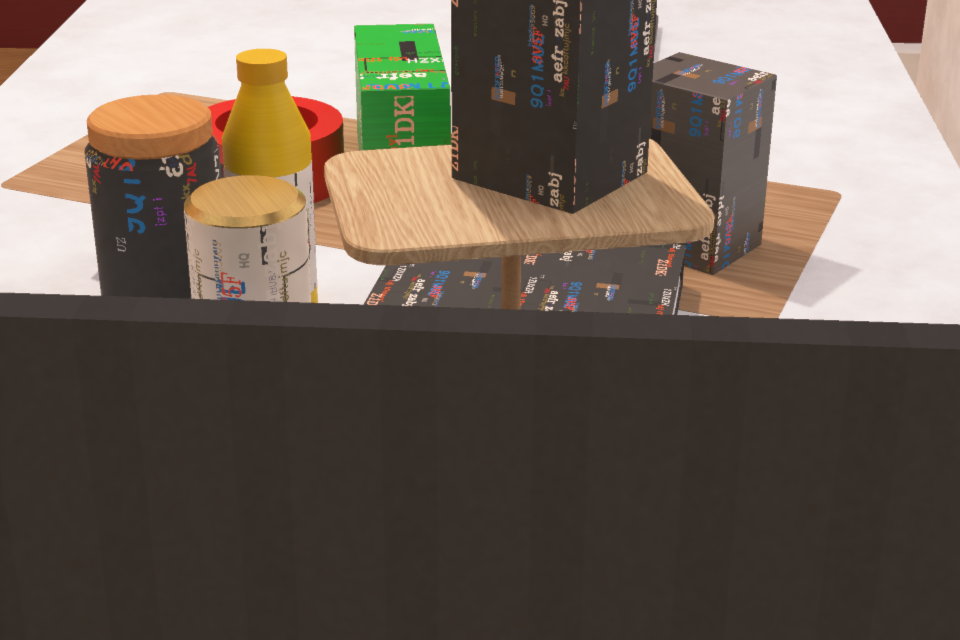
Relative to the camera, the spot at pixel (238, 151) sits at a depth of nine hundred forty-nine millimetres.
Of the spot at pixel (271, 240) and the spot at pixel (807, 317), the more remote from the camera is the spot at pixel (807, 317).
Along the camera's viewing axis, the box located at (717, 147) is one thousand twenty-three millimetres out.
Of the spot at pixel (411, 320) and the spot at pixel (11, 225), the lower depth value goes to the spot at pixel (411, 320).
